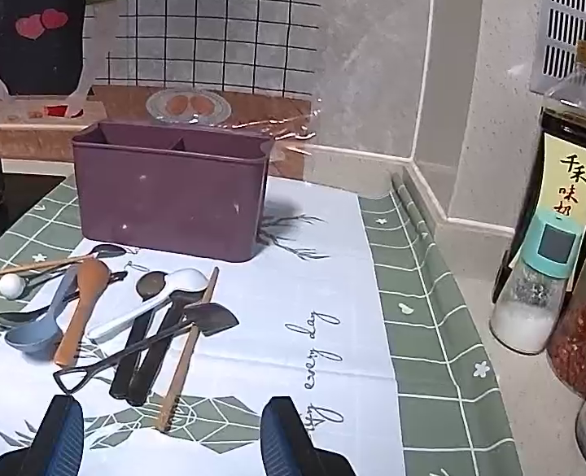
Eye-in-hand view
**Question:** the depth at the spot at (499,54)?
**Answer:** 44.0 centimeters.

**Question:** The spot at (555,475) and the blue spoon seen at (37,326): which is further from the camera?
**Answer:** The blue spoon seen at (37,326).

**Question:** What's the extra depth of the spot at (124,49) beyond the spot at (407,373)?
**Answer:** 26.5 centimeters.

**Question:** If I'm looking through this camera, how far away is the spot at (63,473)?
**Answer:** 8.5 centimeters.

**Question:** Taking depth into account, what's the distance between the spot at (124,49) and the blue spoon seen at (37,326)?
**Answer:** 44.2 centimeters.

